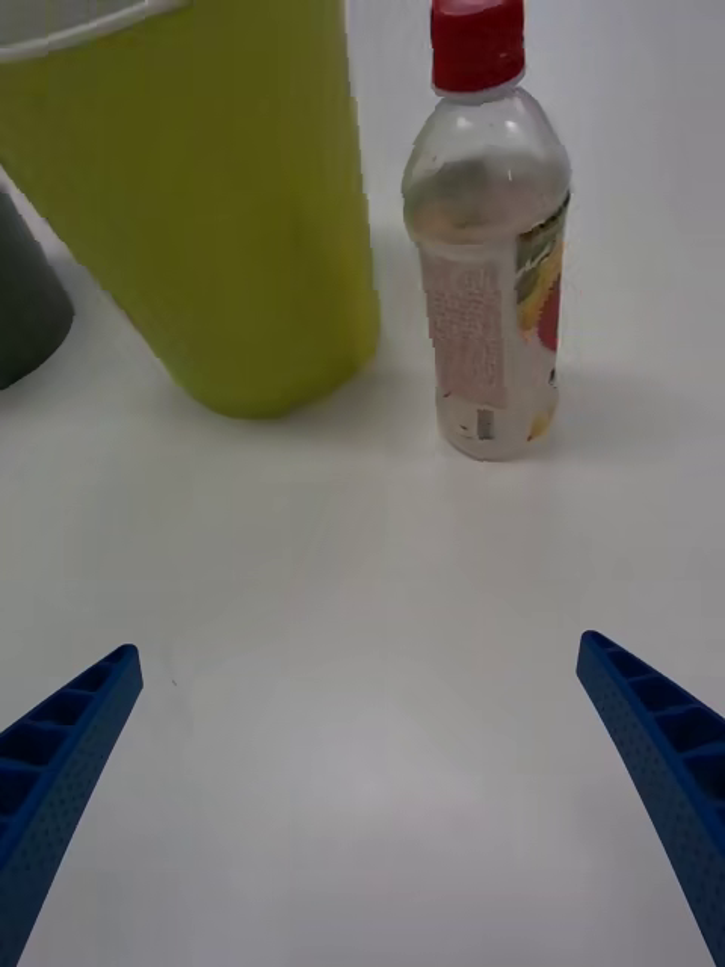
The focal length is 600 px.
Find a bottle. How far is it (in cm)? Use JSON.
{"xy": [488, 272], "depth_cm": 24.0}
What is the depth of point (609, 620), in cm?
27.2
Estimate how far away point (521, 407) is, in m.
0.306
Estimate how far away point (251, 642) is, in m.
0.304
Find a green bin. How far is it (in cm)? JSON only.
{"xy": [227, 227], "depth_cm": 28.4}
